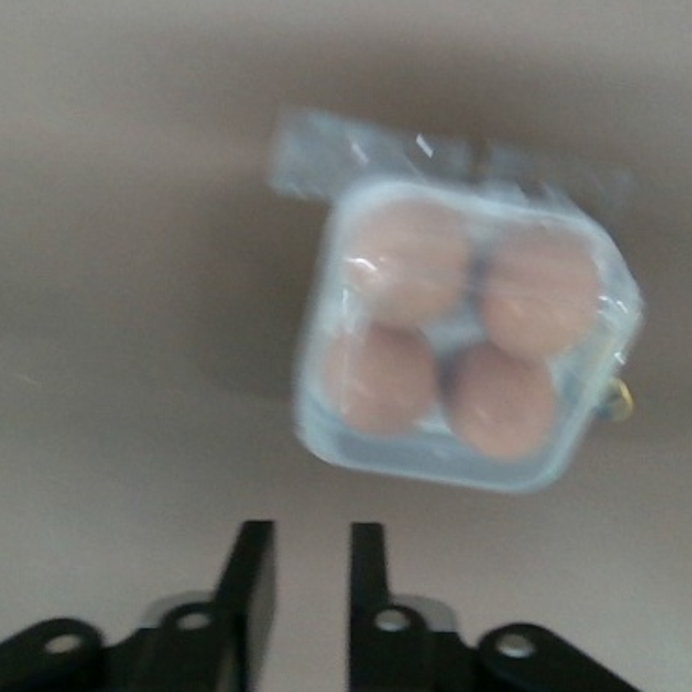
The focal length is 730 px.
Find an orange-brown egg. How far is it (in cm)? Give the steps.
Position in the image: (541, 291)
Edge pixels: (540, 229), (540, 357)
Span in the image = 357 - 229 = 128 px
Real span ≈ 4.4 cm
Depth = focal length × real span / span in the image = 730 × 4.4 / 128 = 25.1 cm
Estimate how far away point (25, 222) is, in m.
0.273
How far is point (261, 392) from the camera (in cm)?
31.5
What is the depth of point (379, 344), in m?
0.251
